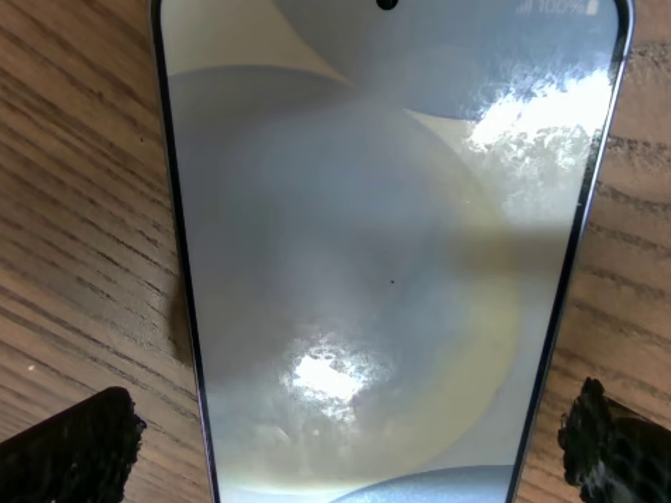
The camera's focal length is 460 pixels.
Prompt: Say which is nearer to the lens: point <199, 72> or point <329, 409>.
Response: Point <199, 72>

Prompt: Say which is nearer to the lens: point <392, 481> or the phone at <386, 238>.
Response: The phone at <386, 238>

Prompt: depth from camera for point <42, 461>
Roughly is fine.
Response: 72 mm

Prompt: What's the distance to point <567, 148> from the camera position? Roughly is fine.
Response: 77 mm

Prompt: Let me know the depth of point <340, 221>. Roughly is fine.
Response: 86 mm

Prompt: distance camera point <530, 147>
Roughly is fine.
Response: 78 mm

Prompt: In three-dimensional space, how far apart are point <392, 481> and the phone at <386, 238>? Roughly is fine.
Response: 63 mm

